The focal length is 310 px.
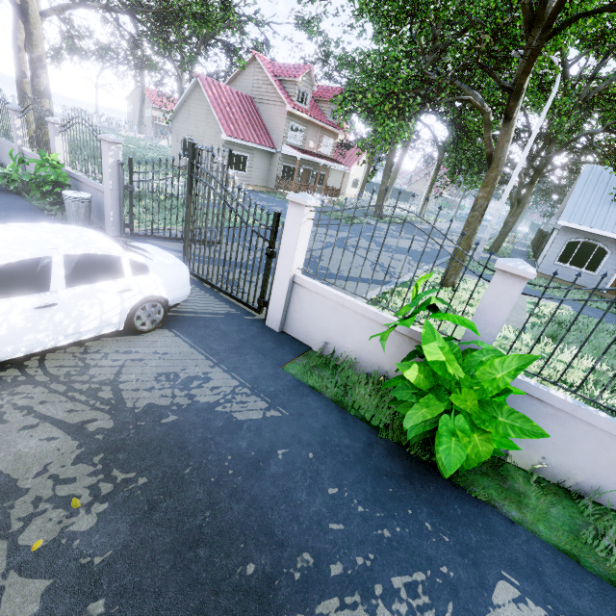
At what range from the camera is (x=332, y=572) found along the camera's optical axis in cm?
267

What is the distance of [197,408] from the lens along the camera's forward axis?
155 inches

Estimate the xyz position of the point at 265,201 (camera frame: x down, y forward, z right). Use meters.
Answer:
(-7.25, 21.00, -2.92)

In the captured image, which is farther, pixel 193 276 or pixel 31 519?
pixel 193 276

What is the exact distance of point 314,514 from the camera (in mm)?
3072

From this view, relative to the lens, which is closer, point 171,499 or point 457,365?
point 457,365

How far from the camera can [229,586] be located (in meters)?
2.42

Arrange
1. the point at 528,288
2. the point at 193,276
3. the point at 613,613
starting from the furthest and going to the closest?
the point at 528,288
the point at 193,276
the point at 613,613

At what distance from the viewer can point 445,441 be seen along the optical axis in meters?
2.74

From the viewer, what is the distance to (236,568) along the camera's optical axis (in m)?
2.54

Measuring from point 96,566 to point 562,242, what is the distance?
22270mm

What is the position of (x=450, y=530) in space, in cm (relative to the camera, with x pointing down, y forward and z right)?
(234, 324, 150)

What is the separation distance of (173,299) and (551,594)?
5894mm

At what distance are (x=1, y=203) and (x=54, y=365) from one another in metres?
8.66

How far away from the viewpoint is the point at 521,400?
4.05 m

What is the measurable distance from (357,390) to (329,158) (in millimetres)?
29271

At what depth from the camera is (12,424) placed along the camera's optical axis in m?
3.20

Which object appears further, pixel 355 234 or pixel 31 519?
pixel 355 234

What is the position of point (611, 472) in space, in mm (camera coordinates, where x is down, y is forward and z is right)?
(1959, 3676, 3624)

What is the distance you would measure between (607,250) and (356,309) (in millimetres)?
18775

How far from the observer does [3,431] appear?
3.11m

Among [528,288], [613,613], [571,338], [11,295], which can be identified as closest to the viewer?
[613,613]

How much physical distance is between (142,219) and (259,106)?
62.9ft
